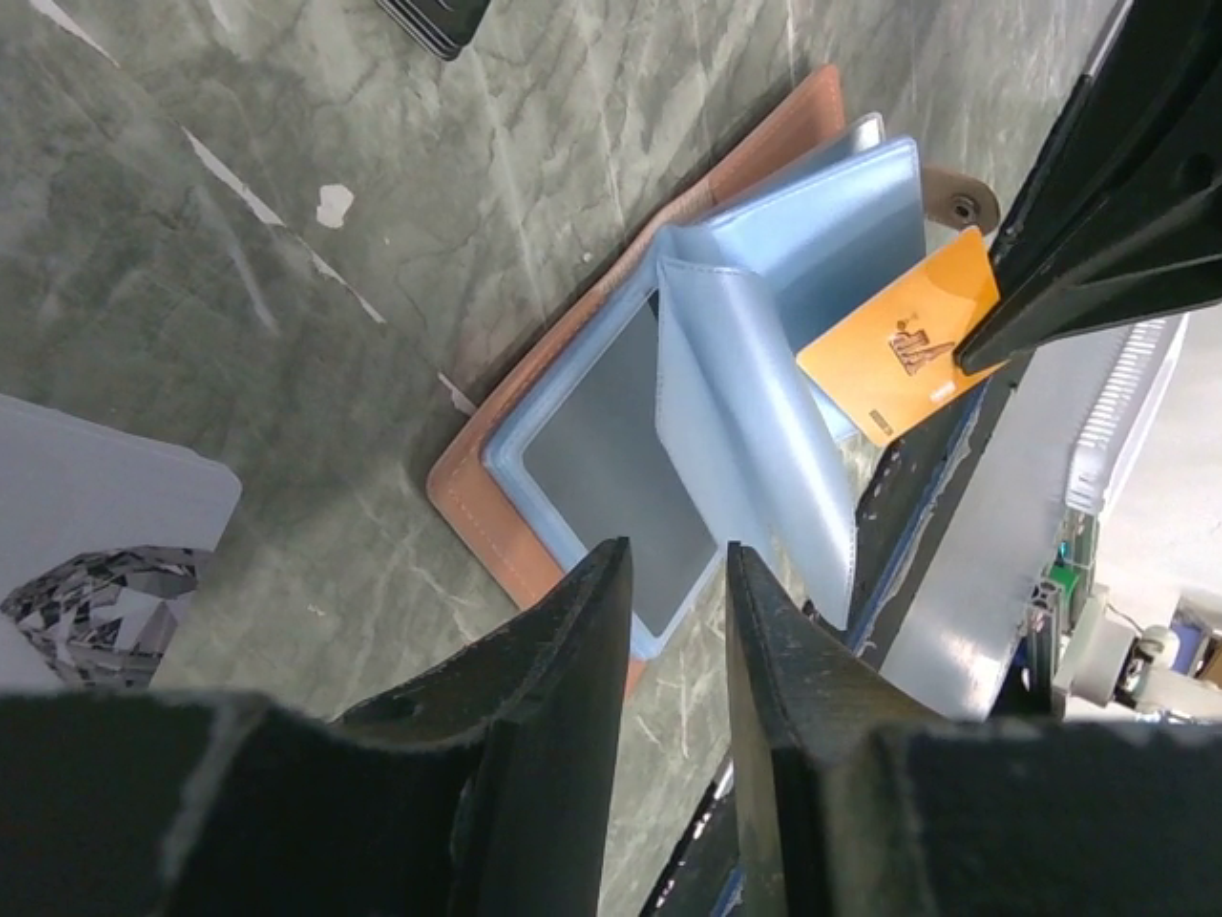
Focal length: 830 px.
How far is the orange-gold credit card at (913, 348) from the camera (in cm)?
22.6
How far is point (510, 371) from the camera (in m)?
0.18
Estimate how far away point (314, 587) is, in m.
0.15
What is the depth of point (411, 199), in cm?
14.4
